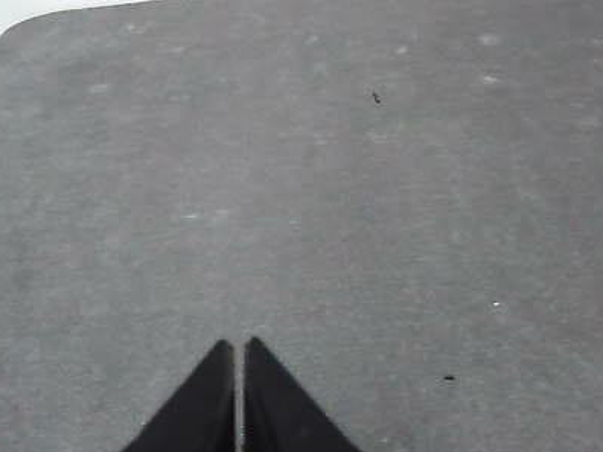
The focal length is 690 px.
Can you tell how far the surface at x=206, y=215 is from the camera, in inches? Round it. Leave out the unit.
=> 15
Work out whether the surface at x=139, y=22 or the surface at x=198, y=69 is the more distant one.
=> surface at x=139, y=22
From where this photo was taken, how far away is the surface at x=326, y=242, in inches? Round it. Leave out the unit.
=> 14
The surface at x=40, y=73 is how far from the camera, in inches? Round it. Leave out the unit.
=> 22
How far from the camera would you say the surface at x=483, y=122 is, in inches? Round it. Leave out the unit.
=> 17
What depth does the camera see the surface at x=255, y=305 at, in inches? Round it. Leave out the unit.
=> 12
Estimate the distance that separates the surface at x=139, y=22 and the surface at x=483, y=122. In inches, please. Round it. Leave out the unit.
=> 15
